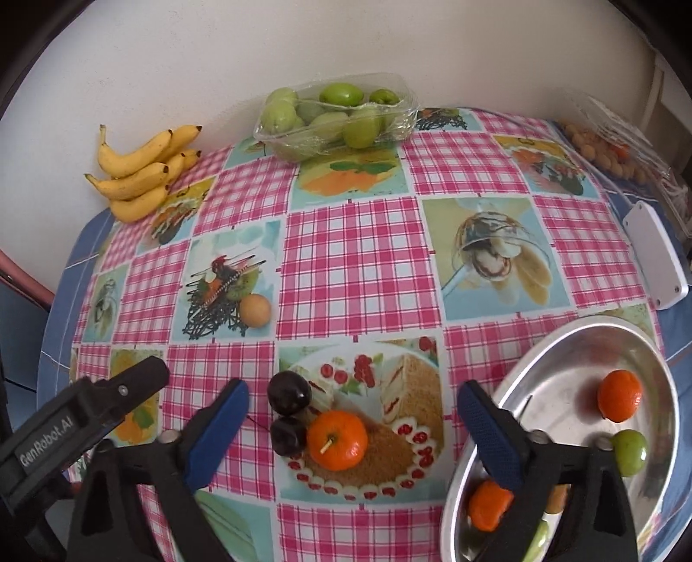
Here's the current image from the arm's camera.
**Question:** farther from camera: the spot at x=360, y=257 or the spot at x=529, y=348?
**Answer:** the spot at x=360, y=257

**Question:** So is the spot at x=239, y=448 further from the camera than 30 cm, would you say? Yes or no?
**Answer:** no

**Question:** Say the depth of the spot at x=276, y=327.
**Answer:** 20.2 cm

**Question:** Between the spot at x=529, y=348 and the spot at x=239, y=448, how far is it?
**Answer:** 22.9 cm

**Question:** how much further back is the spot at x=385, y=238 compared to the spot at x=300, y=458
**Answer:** 5.6 cm

